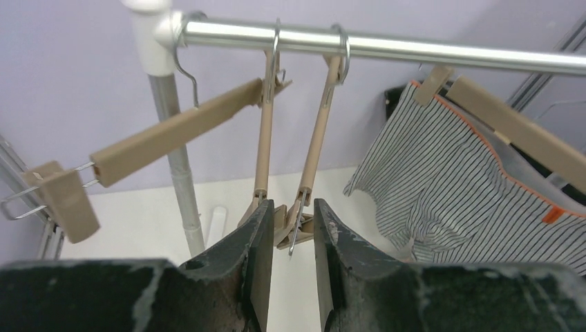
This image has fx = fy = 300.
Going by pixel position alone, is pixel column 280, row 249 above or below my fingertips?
Below
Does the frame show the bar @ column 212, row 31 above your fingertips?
Yes
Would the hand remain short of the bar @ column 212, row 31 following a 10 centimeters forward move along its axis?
Yes
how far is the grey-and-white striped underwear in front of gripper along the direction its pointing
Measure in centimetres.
12.0 centimeters
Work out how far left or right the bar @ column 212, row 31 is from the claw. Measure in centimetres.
5.9 centimeters left
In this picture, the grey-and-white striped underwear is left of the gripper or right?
Right
